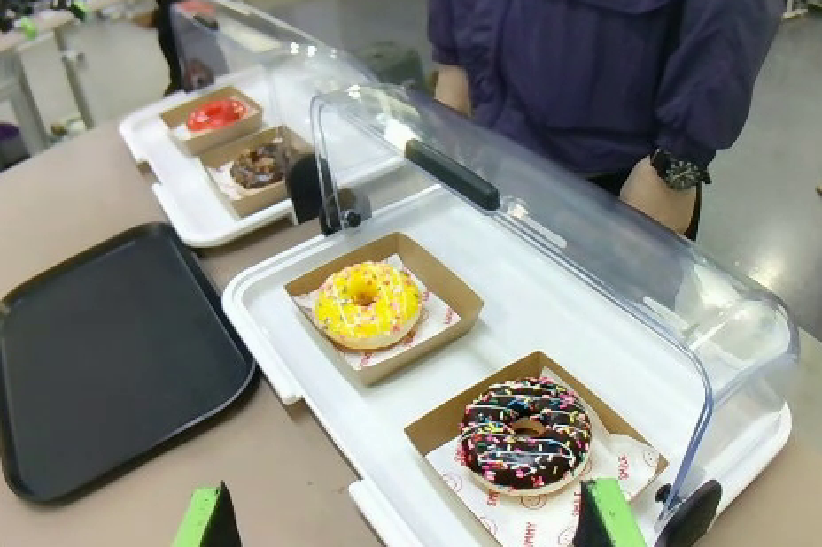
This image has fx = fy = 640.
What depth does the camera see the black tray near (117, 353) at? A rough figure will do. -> about 58 cm
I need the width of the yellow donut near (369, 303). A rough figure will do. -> about 9 cm
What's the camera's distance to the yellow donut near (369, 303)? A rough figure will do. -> about 56 cm
